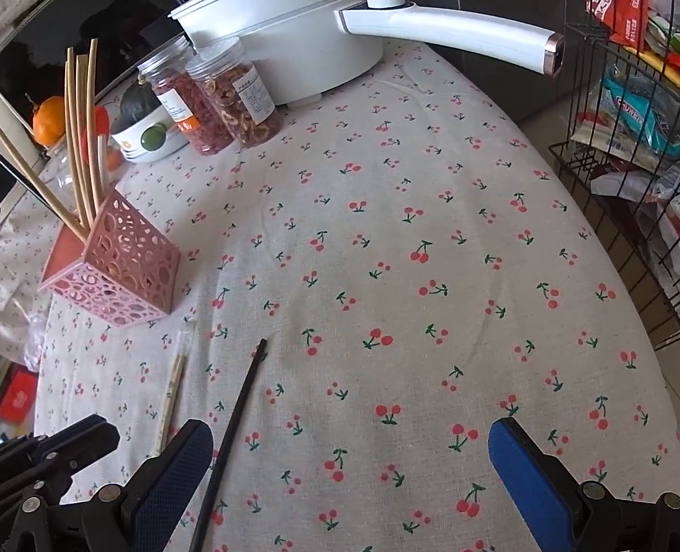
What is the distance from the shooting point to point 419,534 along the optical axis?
4.92 inches

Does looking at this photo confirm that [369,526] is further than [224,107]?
No

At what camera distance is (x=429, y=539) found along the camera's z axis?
0.12 meters

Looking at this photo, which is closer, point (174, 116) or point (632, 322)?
point (632, 322)

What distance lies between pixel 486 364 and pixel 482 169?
15.7 centimetres

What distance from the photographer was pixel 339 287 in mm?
217

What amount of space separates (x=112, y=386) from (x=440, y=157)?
0.34 m

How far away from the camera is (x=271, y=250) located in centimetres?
25.1

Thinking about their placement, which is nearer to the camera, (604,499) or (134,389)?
(604,499)

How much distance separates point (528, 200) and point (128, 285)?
297mm

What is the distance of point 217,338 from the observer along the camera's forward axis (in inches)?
8.76

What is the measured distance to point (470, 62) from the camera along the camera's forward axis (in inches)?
18.32

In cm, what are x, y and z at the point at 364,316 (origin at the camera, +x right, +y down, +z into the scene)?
(1.5, 2.5, 20.1)

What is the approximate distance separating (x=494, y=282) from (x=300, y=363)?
0.13 metres

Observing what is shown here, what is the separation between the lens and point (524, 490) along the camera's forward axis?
0.07m

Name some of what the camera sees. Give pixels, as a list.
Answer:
- long handle [466, 29]

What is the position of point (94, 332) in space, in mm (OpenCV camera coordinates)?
(-257, 47, 273)

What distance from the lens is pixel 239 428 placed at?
184 mm
